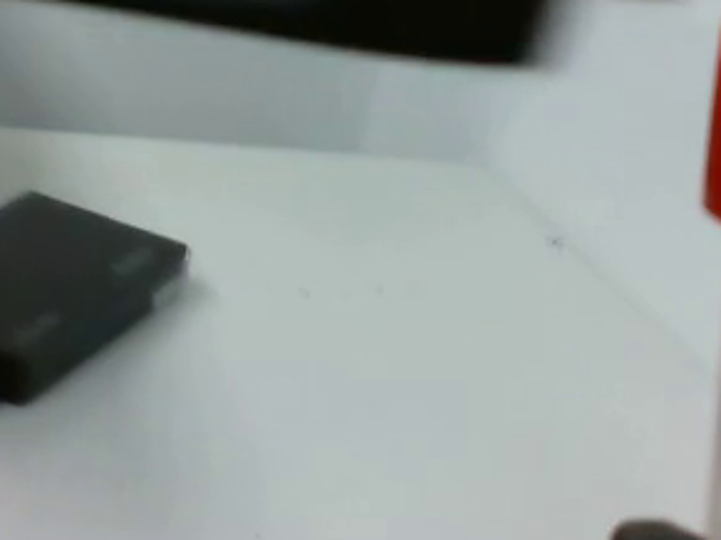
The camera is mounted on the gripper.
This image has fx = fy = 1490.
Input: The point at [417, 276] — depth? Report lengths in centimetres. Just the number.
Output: 85.0
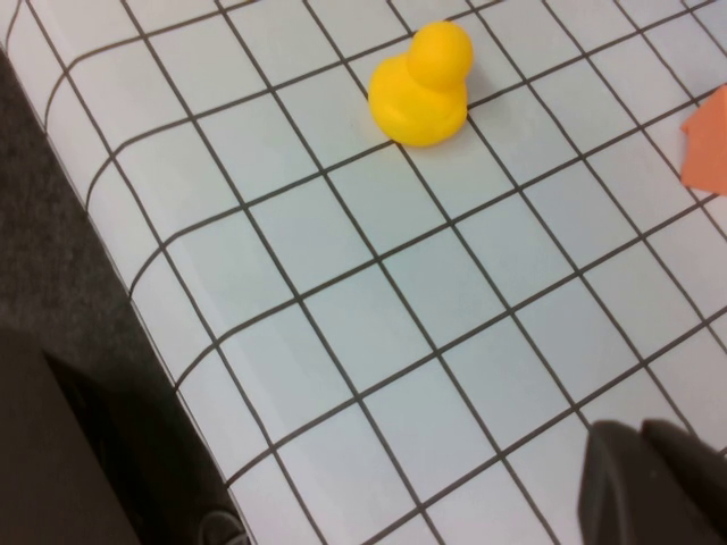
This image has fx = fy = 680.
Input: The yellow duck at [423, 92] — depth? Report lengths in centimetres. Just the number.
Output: 30.6
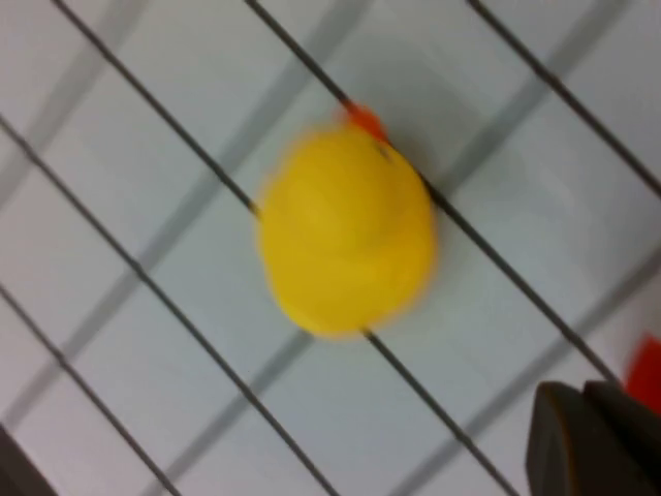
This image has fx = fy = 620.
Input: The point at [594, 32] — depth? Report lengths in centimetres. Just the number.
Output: 15.7
